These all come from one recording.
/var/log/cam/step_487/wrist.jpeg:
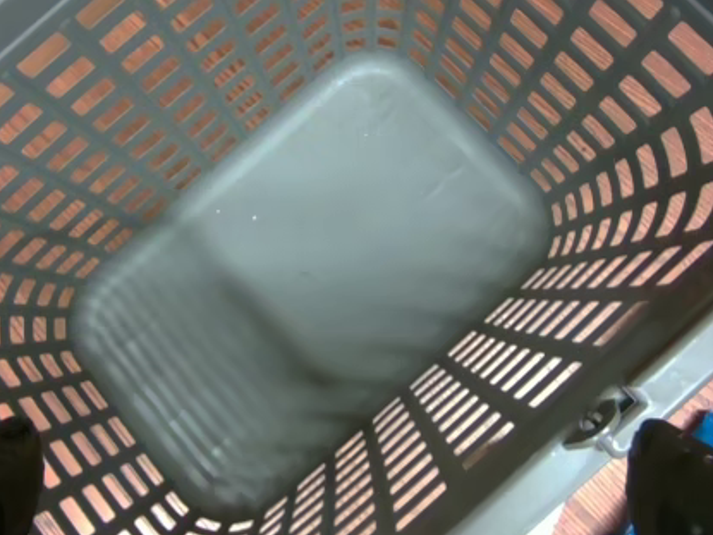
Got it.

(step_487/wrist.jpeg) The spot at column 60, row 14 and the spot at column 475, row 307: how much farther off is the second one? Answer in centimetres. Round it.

22 cm

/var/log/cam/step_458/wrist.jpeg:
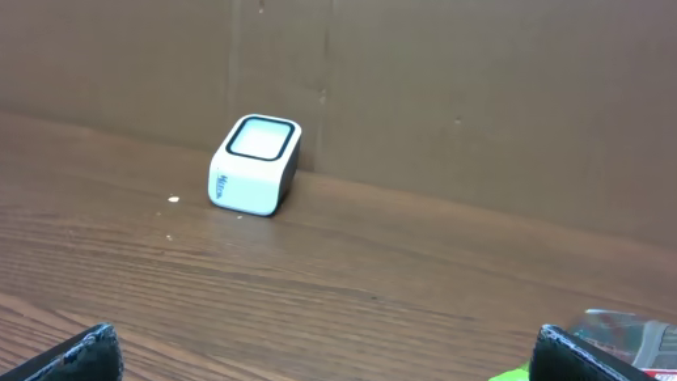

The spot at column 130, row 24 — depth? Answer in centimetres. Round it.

64 cm

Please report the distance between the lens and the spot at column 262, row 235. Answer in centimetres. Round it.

48 cm

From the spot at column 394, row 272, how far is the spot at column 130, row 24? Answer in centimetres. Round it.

54 cm

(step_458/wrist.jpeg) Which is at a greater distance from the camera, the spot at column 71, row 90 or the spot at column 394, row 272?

the spot at column 71, row 90

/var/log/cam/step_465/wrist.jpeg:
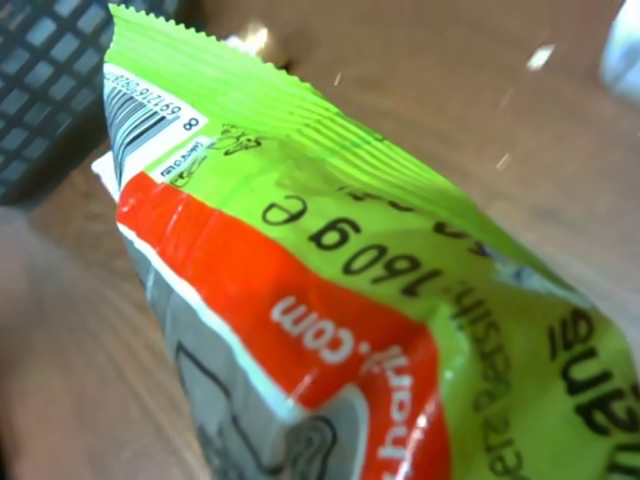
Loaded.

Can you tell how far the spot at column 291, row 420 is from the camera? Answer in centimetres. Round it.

7 cm

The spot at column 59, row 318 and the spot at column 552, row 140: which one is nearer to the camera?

the spot at column 552, row 140

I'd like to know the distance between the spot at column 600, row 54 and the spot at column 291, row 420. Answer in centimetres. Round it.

35 cm

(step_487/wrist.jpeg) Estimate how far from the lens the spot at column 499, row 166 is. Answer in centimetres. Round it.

45 cm

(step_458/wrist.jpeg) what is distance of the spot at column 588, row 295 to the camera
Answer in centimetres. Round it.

45 cm

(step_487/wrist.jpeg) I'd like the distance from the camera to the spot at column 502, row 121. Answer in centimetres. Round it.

40 cm

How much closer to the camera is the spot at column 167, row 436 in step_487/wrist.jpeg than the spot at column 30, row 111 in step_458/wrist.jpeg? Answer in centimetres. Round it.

31 cm

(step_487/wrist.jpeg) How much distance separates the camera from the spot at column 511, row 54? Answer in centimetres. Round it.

33 cm

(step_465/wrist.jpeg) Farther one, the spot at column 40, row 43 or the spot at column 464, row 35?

the spot at column 40, row 43

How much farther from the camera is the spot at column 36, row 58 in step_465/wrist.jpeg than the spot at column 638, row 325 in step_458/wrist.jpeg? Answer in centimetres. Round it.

7 cm

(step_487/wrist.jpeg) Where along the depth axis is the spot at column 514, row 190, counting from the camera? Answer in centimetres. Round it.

44 cm

